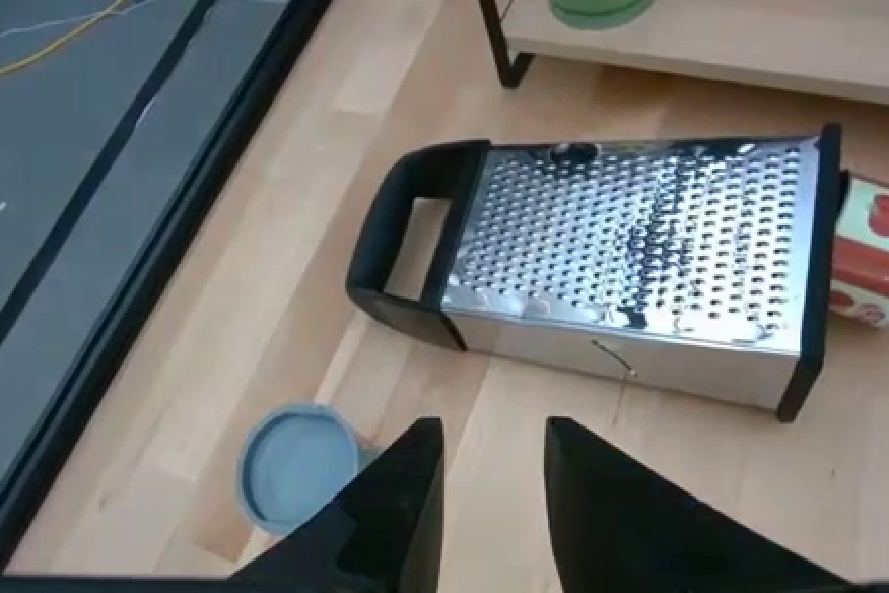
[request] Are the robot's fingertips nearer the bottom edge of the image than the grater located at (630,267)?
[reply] Yes.
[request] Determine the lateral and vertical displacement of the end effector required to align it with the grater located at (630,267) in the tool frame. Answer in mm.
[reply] Shift 83 mm right and 23 mm down.
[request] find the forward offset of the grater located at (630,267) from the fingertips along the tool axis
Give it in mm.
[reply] Approx. 202 mm.
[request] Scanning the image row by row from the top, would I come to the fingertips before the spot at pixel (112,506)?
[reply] Yes.
